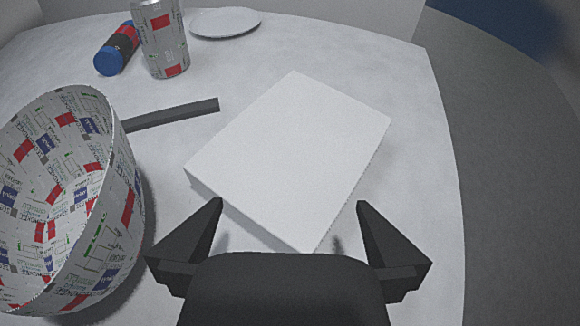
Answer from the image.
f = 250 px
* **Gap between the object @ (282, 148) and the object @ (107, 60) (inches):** 9.9
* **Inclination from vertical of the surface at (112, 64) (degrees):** 0
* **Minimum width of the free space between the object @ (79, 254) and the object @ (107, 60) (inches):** 6.7
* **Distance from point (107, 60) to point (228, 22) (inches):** 9.1
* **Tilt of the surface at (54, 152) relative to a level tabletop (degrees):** 73
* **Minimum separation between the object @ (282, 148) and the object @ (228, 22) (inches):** 6.7
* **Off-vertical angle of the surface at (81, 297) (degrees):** 9
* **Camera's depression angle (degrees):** 56
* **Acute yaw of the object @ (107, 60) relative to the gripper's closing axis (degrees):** 85
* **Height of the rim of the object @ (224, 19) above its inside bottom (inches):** 0.4
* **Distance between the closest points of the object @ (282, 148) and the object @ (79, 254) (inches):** 1.5
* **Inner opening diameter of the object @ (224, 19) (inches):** 5.2
